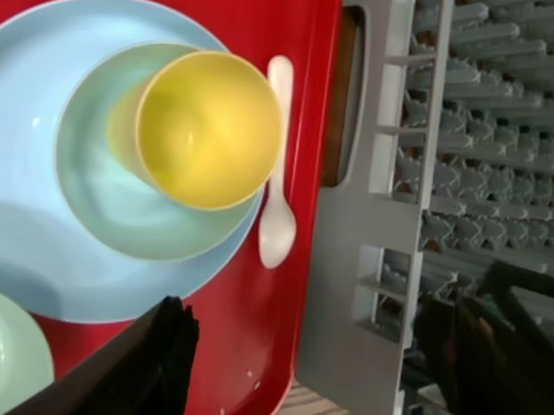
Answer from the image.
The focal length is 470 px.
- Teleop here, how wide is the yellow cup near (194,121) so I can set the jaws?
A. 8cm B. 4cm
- A
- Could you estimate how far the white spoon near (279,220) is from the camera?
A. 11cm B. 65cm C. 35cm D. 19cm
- C
